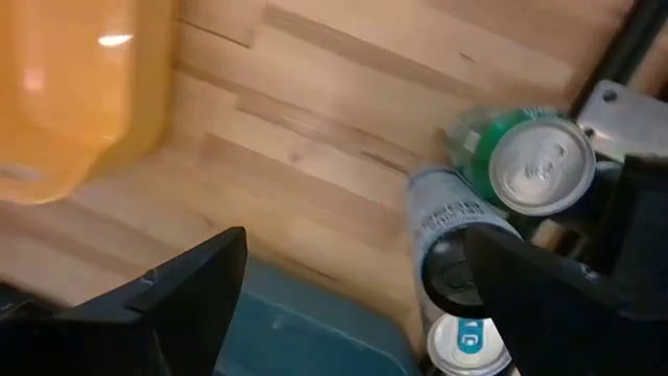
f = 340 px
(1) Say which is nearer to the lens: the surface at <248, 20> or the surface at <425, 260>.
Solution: surface at <425, 260>
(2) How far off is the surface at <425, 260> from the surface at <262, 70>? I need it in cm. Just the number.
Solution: 23.0
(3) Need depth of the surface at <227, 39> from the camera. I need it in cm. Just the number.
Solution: 31.0
